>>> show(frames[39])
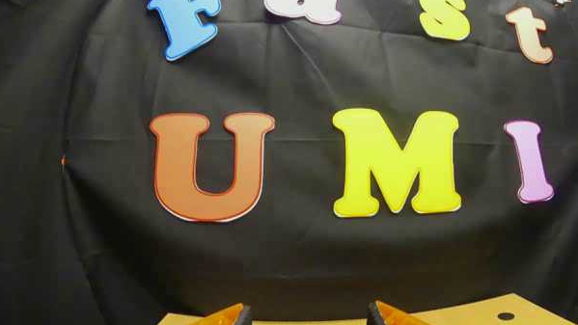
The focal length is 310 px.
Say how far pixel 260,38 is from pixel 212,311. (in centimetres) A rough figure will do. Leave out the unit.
86
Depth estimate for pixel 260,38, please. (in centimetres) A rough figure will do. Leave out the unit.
79
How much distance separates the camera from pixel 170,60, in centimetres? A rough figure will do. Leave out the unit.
79
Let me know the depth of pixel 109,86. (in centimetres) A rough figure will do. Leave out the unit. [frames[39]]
76
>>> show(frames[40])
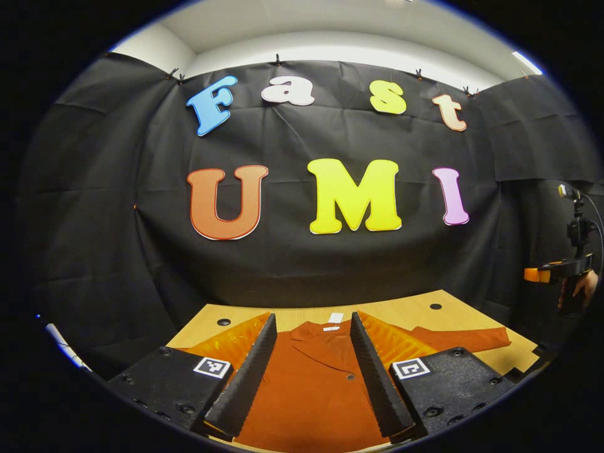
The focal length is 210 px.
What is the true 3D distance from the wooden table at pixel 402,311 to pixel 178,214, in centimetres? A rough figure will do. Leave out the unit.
96
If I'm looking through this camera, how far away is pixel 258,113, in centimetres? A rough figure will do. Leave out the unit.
69
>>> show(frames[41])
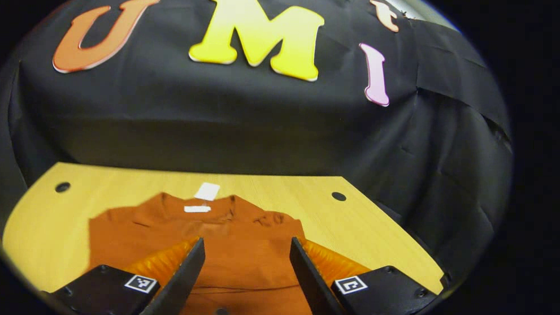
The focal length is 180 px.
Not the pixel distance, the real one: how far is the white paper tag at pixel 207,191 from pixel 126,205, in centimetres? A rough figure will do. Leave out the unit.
20
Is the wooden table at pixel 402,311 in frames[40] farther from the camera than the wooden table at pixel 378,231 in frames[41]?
Yes.
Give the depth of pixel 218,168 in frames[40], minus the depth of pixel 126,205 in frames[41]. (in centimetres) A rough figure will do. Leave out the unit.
44
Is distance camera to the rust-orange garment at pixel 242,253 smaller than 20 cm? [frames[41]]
No.
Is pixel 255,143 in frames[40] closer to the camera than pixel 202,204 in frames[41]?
No.
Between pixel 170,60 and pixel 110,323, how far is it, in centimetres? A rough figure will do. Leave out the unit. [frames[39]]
89
